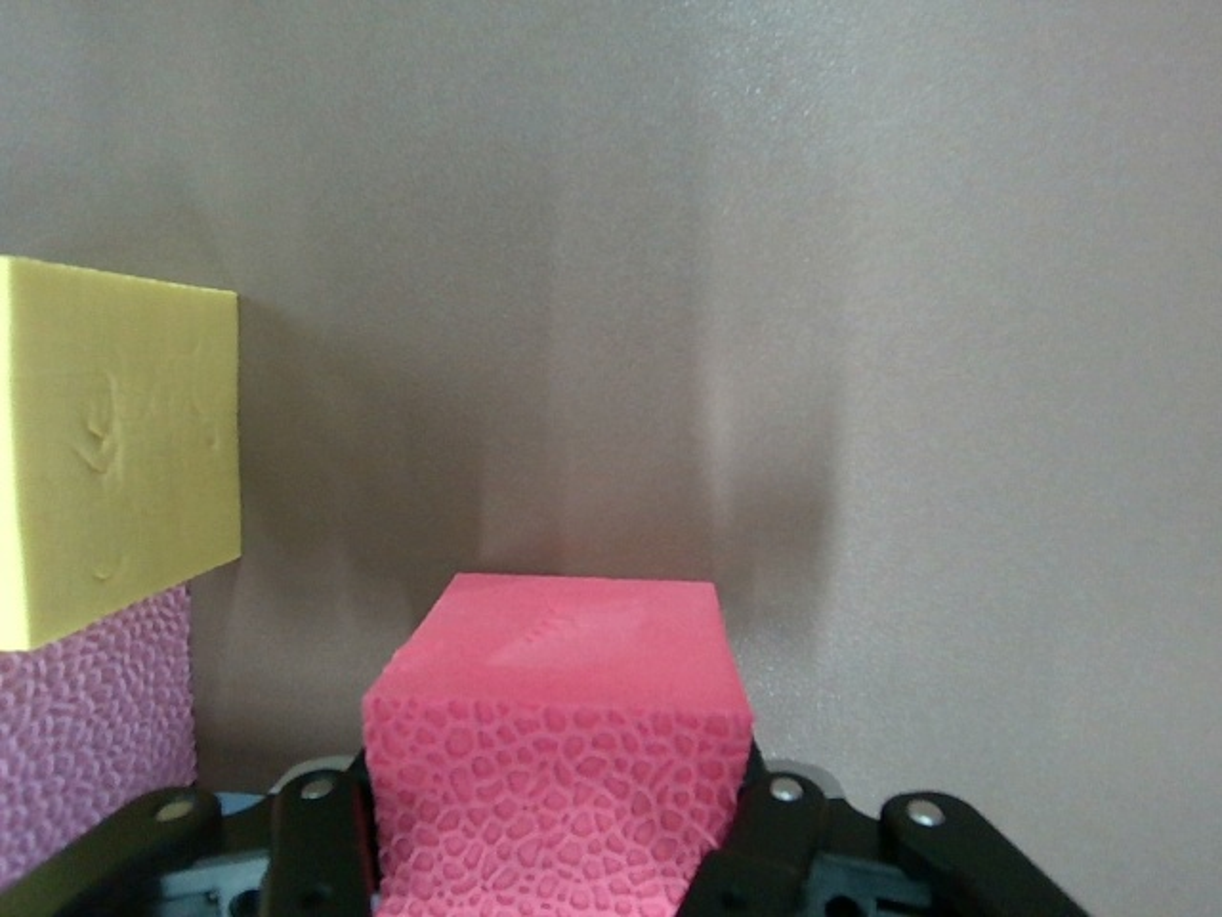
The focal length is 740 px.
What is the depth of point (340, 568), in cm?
17.4
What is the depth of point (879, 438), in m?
0.162
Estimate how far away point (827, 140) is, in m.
0.154
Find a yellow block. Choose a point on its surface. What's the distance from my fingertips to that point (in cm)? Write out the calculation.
Where the fingertips would meet: at (570, 746), depth ≈ 16.4 cm
Yellow block: at (121, 505), depth ≈ 13.4 cm
Ahead = object depth - fingertip depth = 13.4 - 16.4 = -3.0 cm
Right of the fingertips ≈ -8.0 cm
Down from the fingertips ≈ -5.5 cm
Distance = sqrt(ahead^2 + right^2 + down^2) = sqrt((-3.0)^2 + (-8.0)^2 + (-5.5)^2) = 10.2 cm
